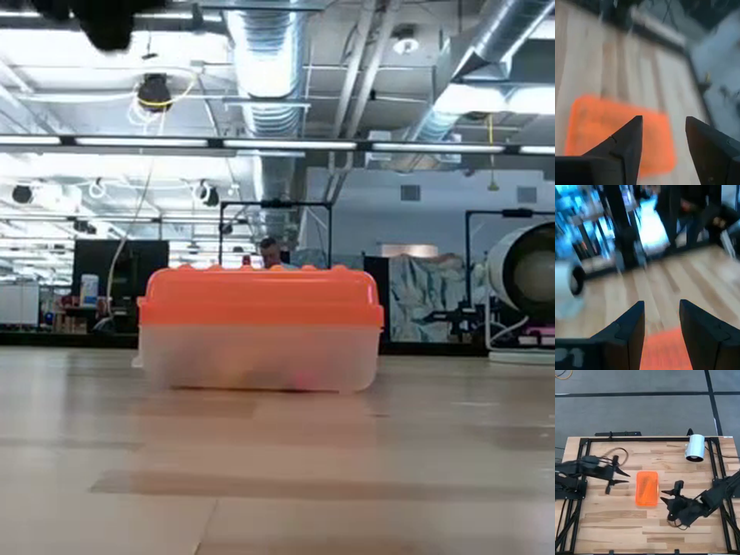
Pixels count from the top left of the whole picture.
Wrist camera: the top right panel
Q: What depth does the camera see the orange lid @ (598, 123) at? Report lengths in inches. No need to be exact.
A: 13
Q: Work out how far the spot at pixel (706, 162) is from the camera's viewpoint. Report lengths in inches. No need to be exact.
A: 3
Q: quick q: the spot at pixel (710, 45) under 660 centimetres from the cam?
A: Yes.
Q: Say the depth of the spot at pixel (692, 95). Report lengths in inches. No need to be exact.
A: 24
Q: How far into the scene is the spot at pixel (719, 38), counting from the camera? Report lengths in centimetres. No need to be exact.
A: 426
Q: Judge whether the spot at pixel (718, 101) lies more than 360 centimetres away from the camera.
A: No.
